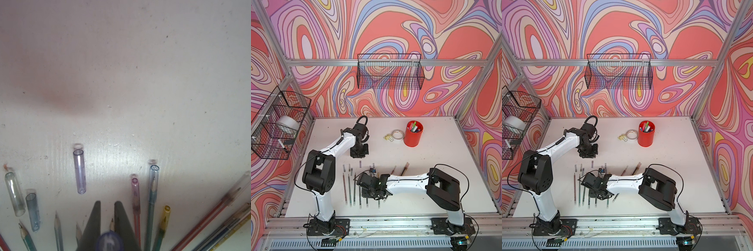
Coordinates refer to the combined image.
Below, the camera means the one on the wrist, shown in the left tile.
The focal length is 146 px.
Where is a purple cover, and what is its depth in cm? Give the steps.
Pixel: (110, 245)
Edges: (96, 245), (123, 245)
Span in the image = 123 − 96 = 27 px
Real span ≈ 1.1 cm
Distance = focal length × real span ÷ span in the image = 146 × 1.1 ÷ 27 = 5.9 cm
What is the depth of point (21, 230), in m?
0.17
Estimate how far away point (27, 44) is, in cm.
11.3
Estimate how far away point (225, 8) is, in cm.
12.4
